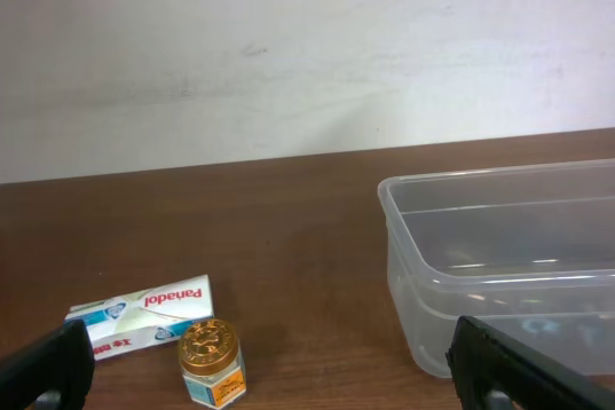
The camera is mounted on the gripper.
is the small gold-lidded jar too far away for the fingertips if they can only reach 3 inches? Yes.
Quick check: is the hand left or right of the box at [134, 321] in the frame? Right.
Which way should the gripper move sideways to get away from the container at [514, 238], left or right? Left.
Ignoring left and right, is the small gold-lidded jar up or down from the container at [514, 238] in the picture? Down.
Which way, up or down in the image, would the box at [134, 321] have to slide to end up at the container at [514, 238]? Up.
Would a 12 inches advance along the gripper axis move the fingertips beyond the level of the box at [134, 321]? Yes.
